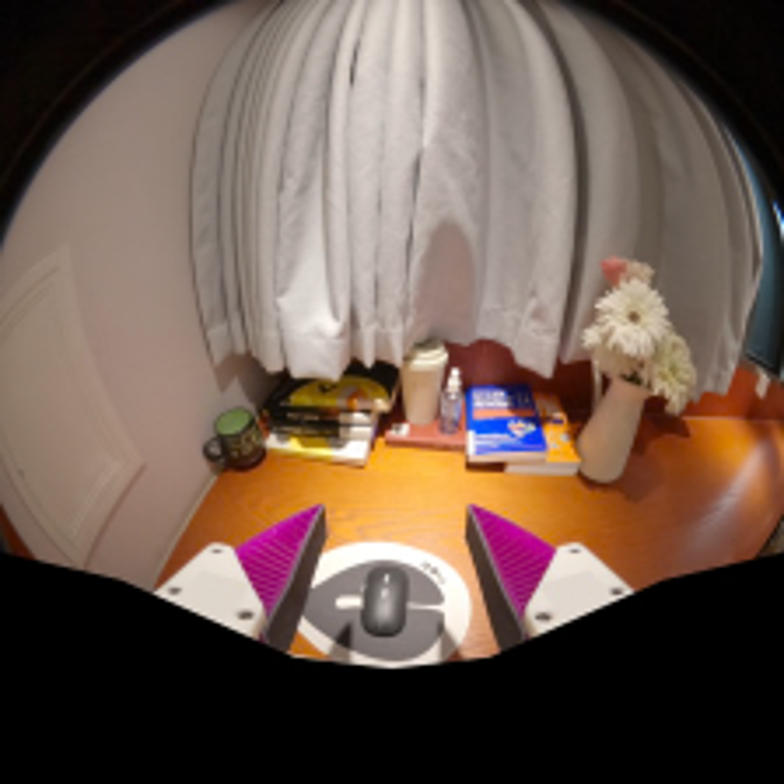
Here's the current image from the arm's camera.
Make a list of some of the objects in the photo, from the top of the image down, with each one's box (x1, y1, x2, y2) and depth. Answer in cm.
white flower: [584, 280, 672, 360]; 30.7 cm
white flower: [584, 329, 640, 378]; 35.7 cm
white travel cup: [402, 340, 448, 424]; 52.7 cm
black book: [266, 360, 399, 416]; 60.2 cm
clear spray bottle: [441, 368, 462, 434]; 53.8 cm
white flower vase: [578, 378, 651, 483]; 44.2 cm
blue book: [466, 385, 546, 462]; 56.4 cm
orange book: [504, 392, 581, 476]; 50.9 cm
black book: [262, 406, 374, 427]; 60.0 cm
red book: [385, 406, 466, 452]; 59.1 cm
dark green mug: [203, 410, 266, 469]; 50.7 cm
black book: [262, 420, 374, 441]; 58.6 cm
round mouse pad: [298, 542, 472, 668]; 32.4 cm
black computer mouse: [360, 567, 410, 637]; 32.3 cm

